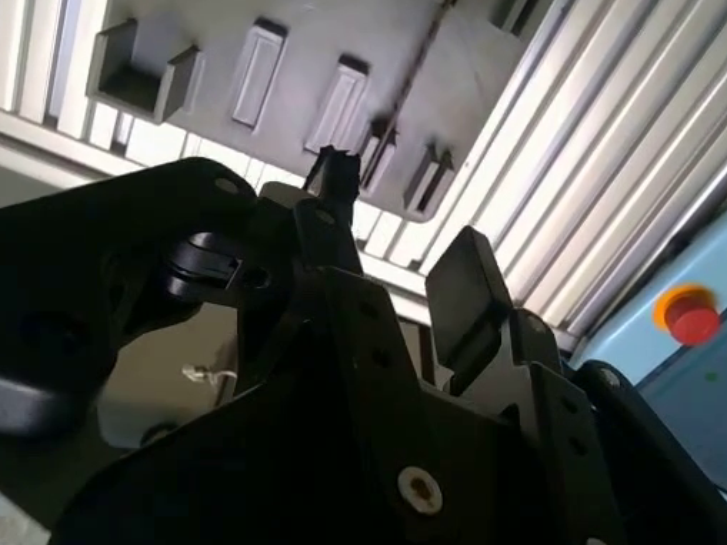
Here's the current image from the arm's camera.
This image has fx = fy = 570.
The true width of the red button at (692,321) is 1in.
